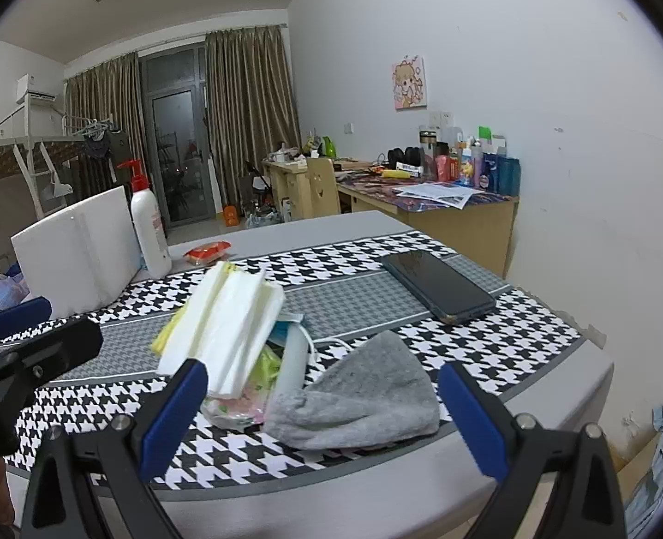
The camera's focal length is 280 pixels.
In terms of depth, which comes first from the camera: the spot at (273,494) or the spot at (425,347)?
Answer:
the spot at (273,494)
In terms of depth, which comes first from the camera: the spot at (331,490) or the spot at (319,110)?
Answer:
the spot at (331,490)
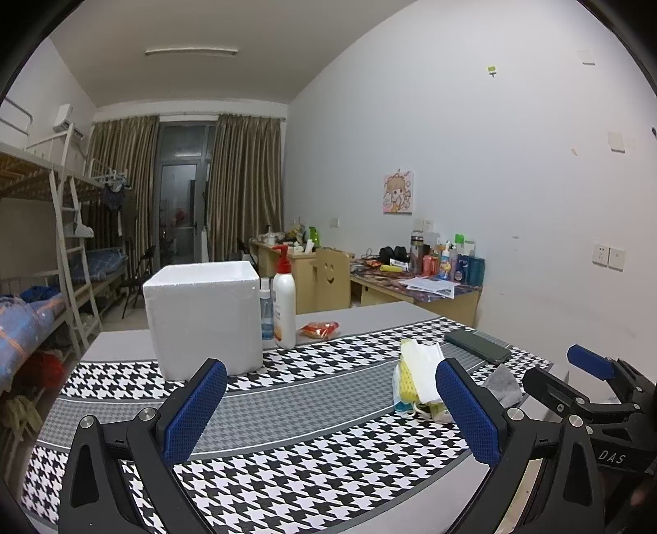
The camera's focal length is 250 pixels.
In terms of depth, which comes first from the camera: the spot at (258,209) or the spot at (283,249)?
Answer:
the spot at (283,249)
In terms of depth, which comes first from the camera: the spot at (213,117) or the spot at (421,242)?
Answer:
the spot at (421,242)
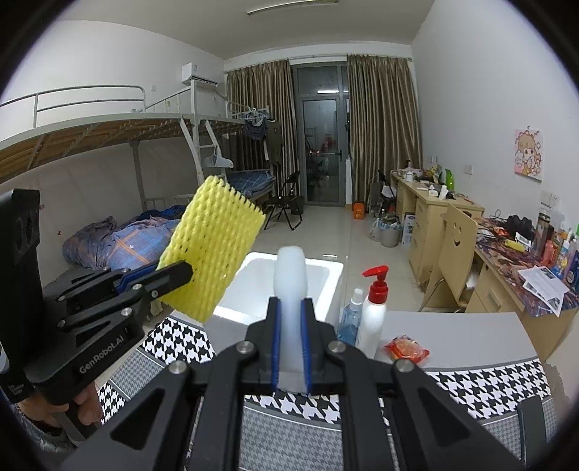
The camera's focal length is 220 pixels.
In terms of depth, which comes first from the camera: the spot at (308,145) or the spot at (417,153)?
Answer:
the spot at (417,153)
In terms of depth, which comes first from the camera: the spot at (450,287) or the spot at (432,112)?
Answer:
the spot at (450,287)
